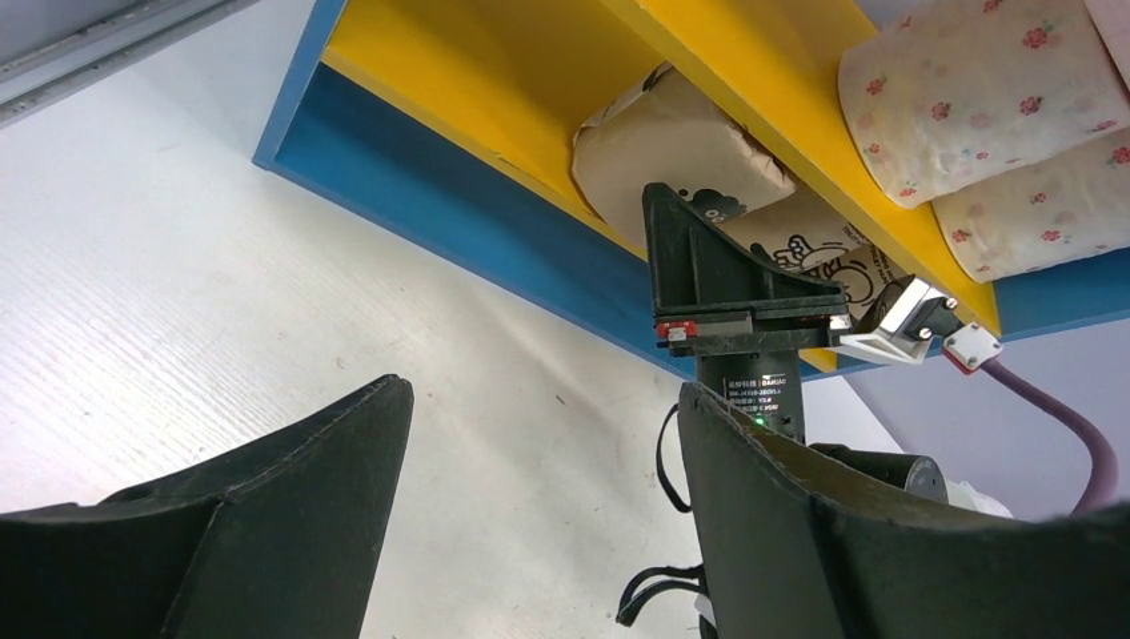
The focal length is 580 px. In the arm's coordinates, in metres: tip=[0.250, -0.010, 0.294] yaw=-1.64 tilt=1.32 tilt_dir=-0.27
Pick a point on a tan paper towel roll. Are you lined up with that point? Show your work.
Tan paper towel roll: pixel (982, 87)
Spot straight below the gripper: (279, 481)
Error right in the picture ≈ 0.234 m
Error up in the picture ≈ 0.191 m
Picture right, in the arm's axes = (cos(yaw), sin(yaw)) = (cos(-1.64), sin(-1.64)) = (-0.069, -0.998)
Picture up, in the arm's axes = (-sin(yaw), cos(yaw)) = (0.998, -0.069)
Move = error right · picture right + error up · picture up = 0.234 · (-0.069, -0.998) + 0.191 · (0.998, -0.069) = (0.174, -0.247) m
Goal = tip + move = (0.250, -0.010) + (0.174, -0.247) = (0.424, -0.257) m
Distance to move = √(0.174² + (-0.247)²) = 0.302 m
Lined up (within 0.02 m)? 0.302 ≥ 0.02, so no
